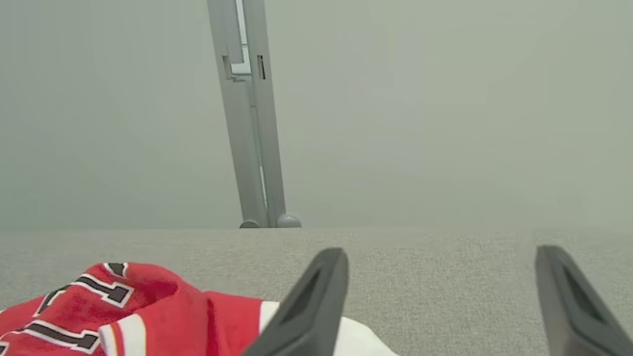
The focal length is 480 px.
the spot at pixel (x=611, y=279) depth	0.37 m
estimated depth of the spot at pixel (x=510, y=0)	0.67 m
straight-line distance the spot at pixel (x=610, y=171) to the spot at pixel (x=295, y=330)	0.81 m
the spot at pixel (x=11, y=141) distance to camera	0.86 m
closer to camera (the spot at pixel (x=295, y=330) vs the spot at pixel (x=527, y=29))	The spot at pixel (x=295, y=330)
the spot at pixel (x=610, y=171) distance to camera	0.72 m
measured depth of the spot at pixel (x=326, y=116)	0.78 m
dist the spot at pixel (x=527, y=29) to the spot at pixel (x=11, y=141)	0.82 m
